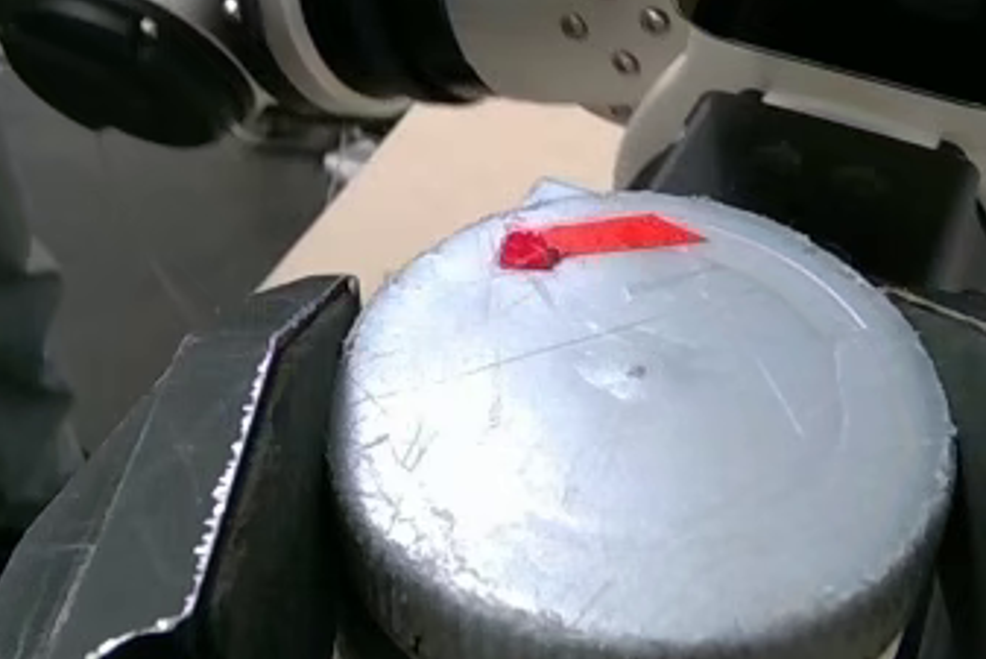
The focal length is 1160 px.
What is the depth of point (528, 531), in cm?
7.3
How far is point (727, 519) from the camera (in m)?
0.07
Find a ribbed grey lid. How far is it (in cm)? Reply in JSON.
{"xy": [633, 464], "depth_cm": 7.7}
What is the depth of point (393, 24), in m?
0.25
